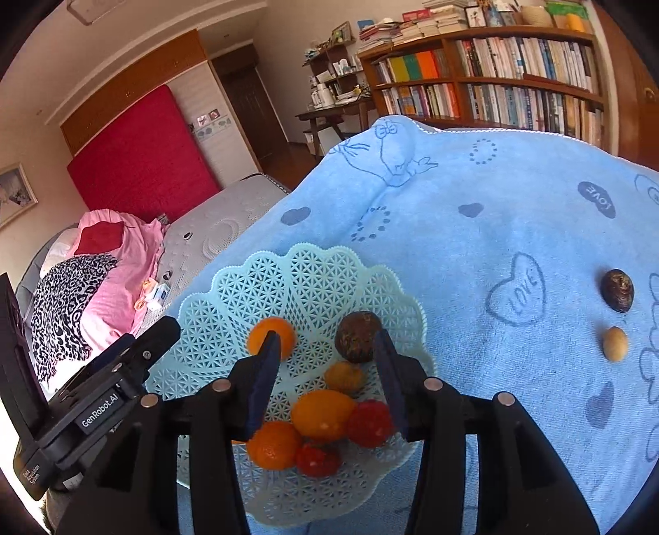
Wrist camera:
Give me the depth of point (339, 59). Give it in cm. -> 177.1
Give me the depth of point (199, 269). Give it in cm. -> 117.7
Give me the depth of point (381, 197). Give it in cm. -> 31.7
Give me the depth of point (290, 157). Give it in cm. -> 388.6
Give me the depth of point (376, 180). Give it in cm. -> 31.0
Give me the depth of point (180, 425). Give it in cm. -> 6.1
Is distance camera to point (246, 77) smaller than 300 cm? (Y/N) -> N
